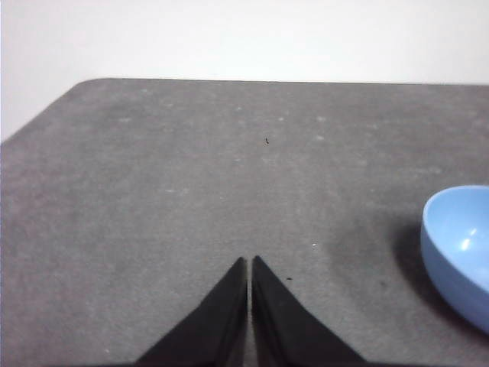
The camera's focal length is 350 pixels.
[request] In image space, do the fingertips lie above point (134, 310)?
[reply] yes
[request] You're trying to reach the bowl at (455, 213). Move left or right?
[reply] right
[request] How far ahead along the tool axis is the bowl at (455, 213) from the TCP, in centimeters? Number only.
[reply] 16
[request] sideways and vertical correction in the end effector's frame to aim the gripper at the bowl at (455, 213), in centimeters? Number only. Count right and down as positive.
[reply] (17, 5)
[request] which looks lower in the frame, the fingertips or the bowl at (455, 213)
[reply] the fingertips
